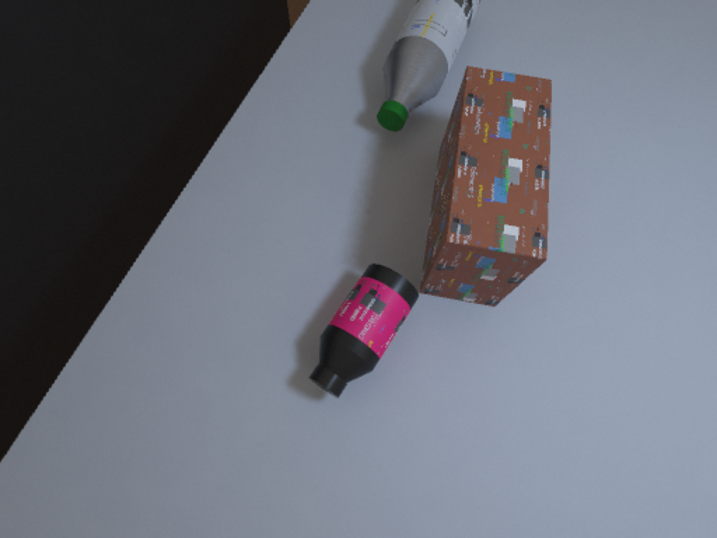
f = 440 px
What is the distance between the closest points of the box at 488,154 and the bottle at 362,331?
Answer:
1.4 cm.
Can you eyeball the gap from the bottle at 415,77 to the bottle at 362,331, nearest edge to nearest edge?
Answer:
15.9 cm.
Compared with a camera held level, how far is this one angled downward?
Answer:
68 degrees.
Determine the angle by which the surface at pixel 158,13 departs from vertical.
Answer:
0 degrees.
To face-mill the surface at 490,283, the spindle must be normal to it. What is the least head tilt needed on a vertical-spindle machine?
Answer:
90 degrees.
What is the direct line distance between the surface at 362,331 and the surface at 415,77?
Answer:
26.9 cm.
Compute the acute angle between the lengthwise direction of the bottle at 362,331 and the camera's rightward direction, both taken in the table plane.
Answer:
57 degrees.
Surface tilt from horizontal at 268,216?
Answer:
0 degrees.
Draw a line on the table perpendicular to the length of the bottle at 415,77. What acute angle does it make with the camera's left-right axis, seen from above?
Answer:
18 degrees.
